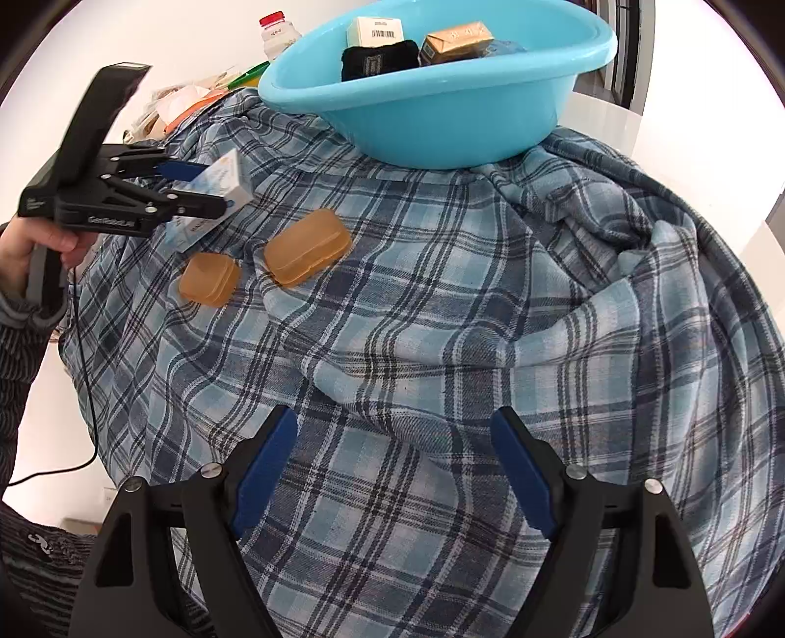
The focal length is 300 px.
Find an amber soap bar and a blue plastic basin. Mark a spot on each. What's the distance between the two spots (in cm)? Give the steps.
Amber soap bar: pixel (317, 240), depth ≈ 19.2 cm
Blue plastic basin: pixel (470, 111), depth ≈ 14.2 cm
Offset across the image ≈ 12.0 cm
Depth offset = 19.2 - 14.2 = 5.0 cm
Distance = √(offset across the image² + depth offset²) = √(12.0² + 5.0²) = 13.0 cm
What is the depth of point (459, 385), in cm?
15.1
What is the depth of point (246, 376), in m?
0.181
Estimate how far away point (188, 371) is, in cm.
17.2
